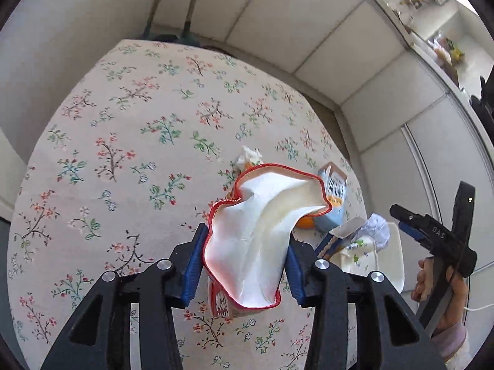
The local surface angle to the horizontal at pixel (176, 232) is 0°.
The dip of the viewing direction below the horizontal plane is 54°.
